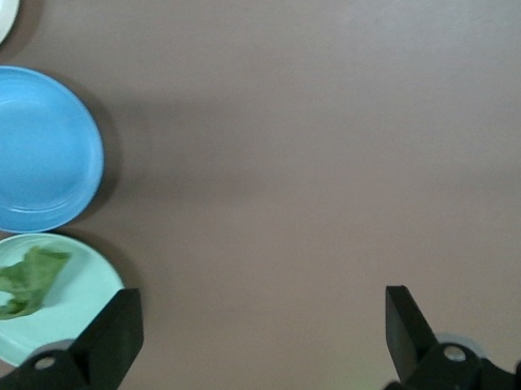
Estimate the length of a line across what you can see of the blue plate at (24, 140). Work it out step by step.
Actual size ~ 19.4 cm
Opposite edges: (25, 69), (25, 231)
Size in the image = 231 - 69 = 162 px
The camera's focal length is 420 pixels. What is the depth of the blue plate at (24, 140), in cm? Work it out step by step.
Distance from the camera = focal length * actual size / size in the image = 420 * 19.4 / 162 = 50.3 cm
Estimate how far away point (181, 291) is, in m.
0.55
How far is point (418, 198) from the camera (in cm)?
53.6
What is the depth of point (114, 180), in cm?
51.1
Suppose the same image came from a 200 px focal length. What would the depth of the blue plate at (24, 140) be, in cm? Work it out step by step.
Distance from the camera = focal length * actual size / size in the image = 200 * 19.4 / 162 = 24.0 cm
